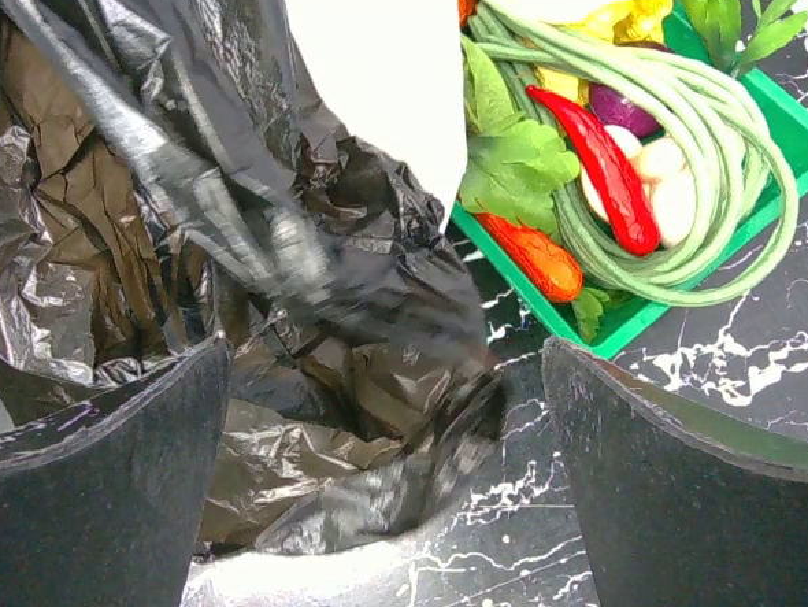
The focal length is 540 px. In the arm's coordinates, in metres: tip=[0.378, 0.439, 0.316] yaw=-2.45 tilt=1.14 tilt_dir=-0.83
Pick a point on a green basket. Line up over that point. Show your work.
Green basket: pixel (799, 133)
Where the gripper would land: (438, 402)
Gap right in the picture: about 0.274 m
Gap up in the picture: about 0.185 m
Picture right, in the arm's axes = (cos(yaw), sin(yaw)) = (cos(-2.45), sin(-2.45)) = (-0.770, -0.638)
Picture up, in the arm's axes = (-sin(yaw), cos(yaw)) = (0.638, -0.770)
Move = gap right * picture right + gap up * picture up = 0.274 * (-0.770, -0.638) + 0.185 * (0.638, -0.770) = (-0.093, -0.317) m
Target = tip + move = (0.378, 0.439) + (-0.093, -0.317) = (0.285, 0.122) m
Length of the move = sqrt((-0.093)^2 + (-0.317)^2) = 0.330 m
Lined up to begin with (within 0.02 m)? 0.330 >= 0.02, so no
